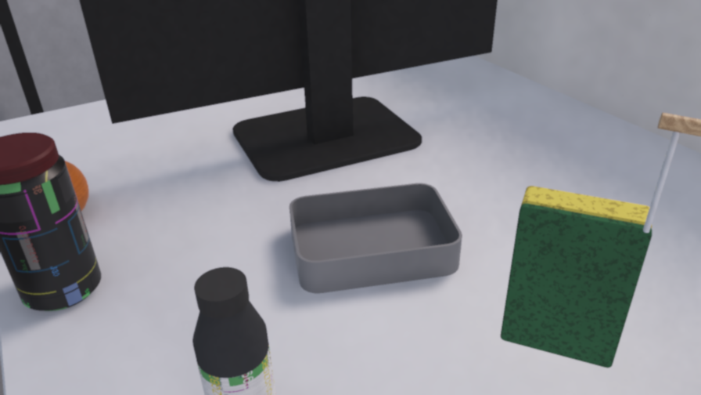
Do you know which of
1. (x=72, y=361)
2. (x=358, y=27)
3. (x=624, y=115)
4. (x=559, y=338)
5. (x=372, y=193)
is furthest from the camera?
(x=624, y=115)

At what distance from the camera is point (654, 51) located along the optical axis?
74.1cm

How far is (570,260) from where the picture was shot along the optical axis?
12.89 inches

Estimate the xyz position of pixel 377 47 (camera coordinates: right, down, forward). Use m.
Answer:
(0.034, -0.191, 0.746)

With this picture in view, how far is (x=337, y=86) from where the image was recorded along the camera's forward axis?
71.9 cm

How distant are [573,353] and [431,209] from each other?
0.905 ft

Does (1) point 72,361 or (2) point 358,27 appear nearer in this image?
(1) point 72,361

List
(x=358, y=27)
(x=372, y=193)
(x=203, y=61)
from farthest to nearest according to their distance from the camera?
(x=358, y=27) > (x=203, y=61) > (x=372, y=193)

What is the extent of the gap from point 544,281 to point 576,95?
23.88 inches

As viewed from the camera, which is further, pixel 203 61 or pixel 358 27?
pixel 358 27

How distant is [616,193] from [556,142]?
5.10 inches

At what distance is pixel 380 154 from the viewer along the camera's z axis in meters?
0.73

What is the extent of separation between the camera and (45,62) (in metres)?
2.59

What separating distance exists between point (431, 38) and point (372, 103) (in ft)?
0.43

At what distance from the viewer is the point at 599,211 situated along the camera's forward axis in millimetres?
317

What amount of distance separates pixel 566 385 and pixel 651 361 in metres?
0.07

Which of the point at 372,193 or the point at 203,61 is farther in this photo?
the point at 203,61

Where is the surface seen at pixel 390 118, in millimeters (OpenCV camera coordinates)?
(54, -108, 806)

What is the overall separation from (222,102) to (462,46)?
0.34m

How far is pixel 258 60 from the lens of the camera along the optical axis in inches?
27.11

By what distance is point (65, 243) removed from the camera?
0.48 m

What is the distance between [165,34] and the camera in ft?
2.07

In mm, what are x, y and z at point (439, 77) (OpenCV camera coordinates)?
(145, -197, 959)
